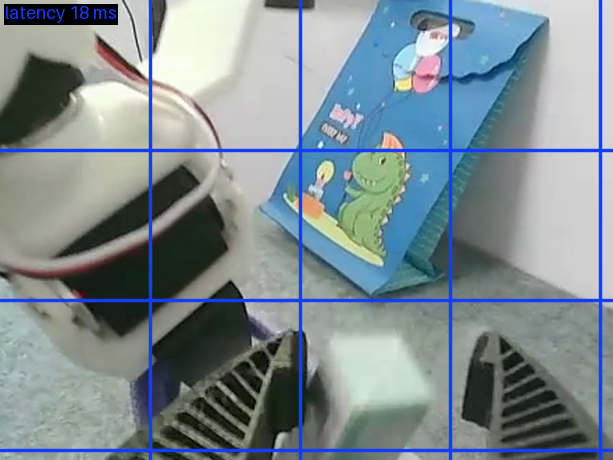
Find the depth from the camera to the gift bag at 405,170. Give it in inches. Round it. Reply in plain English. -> About 21 in.
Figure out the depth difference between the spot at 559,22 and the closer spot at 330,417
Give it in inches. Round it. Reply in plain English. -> That's about 14 in.
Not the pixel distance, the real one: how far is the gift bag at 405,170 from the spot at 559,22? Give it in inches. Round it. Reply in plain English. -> approx 7 in
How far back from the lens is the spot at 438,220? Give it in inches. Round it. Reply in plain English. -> Depth: 21 in.
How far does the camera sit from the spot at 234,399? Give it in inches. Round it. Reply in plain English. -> Roughly 4 in.
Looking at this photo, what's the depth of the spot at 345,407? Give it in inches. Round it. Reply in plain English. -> Roughly 5 in from the viewpoint.
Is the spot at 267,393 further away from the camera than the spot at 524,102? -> no
